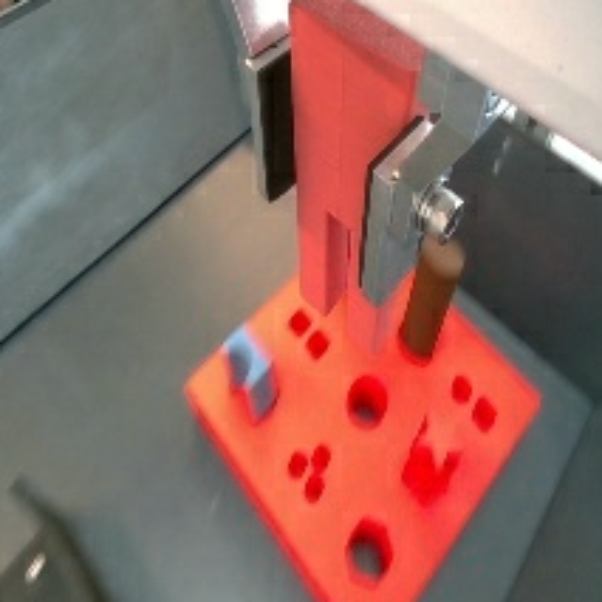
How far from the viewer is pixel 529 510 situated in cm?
39.6

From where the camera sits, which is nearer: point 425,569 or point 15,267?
point 425,569

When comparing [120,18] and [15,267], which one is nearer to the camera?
[15,267]

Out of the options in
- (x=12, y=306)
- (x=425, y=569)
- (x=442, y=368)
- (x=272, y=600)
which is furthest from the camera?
(x=12, y=306)

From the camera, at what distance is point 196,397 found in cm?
39.7

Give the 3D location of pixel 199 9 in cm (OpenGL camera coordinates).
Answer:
(-13.4, 28.8, -58.4)

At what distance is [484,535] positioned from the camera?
0.388 metres

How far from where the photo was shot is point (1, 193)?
47.7 centimetres

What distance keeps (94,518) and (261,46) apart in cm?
38.3

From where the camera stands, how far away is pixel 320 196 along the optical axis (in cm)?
14.8

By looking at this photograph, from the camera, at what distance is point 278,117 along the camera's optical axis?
0.140m

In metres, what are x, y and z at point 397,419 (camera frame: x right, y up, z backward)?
(0.084, -0.078, -0.383)

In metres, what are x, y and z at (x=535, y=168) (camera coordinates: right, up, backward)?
(0.211, 0.089, -0.389)

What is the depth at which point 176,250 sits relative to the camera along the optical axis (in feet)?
1.749

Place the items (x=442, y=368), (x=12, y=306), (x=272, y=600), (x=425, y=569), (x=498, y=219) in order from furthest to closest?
1. (x=12, y=306)
2. (x=498, y=219)
3. (x=442, y=368)
4. (x=272, y=600)
5. (x=425, y=569)

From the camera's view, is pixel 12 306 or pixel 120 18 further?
pixel 120 18

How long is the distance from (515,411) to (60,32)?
22.34 inches

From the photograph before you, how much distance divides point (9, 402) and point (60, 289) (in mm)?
107

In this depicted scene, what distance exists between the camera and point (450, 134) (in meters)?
0.094

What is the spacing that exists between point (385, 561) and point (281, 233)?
1.000 feet

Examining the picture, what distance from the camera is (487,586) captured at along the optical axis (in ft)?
1.214

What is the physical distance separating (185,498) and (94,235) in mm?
265

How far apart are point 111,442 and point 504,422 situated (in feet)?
1.207
